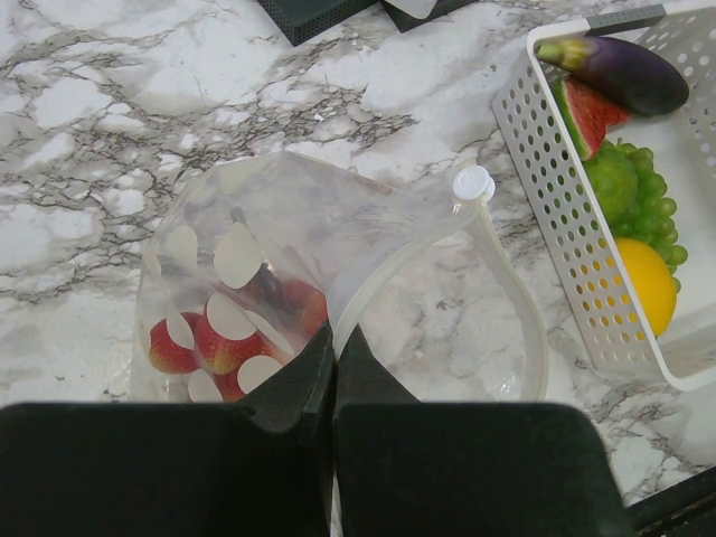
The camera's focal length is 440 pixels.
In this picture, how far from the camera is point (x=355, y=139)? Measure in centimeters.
It's 39.0 centimeters away.
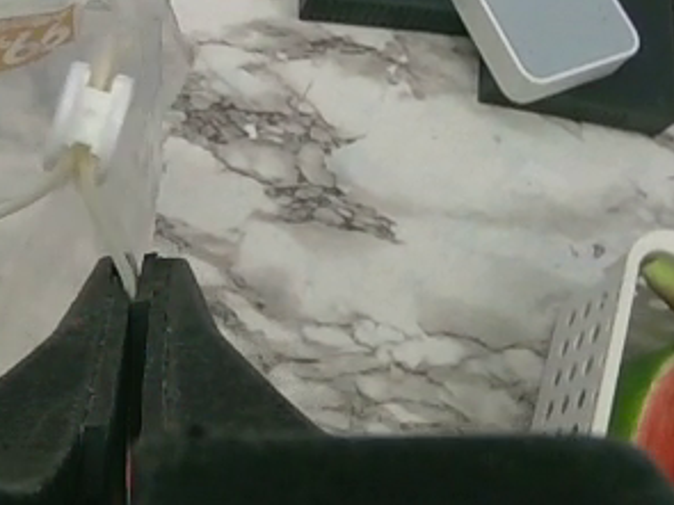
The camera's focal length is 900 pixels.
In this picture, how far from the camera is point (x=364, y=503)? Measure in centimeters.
It's 3.3 centimeters away.
